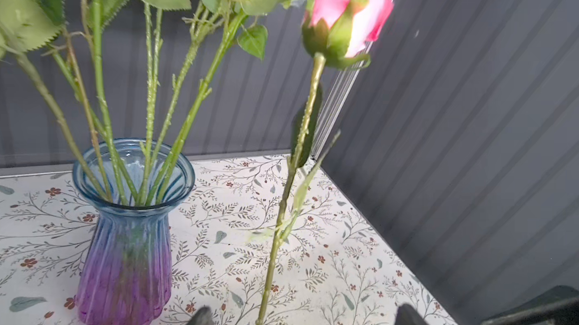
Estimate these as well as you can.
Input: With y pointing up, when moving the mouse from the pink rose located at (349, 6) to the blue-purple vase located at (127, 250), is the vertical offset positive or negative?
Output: Negative.
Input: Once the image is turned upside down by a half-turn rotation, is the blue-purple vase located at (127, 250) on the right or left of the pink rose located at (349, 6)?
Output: Right.
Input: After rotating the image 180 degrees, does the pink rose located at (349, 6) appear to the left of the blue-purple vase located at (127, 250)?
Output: Yes.
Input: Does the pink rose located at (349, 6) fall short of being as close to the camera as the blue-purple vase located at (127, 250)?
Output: No.
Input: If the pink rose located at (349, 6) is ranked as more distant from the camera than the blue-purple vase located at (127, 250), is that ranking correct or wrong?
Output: Wrong.
